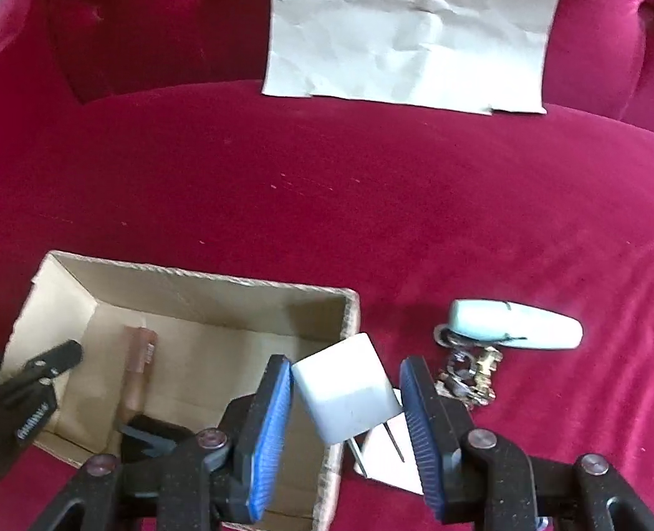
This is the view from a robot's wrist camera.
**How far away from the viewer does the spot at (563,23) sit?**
roughly 28.8cm

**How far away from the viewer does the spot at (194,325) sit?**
roughly 25.5cm

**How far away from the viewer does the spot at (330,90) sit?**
roughly 35.6cm

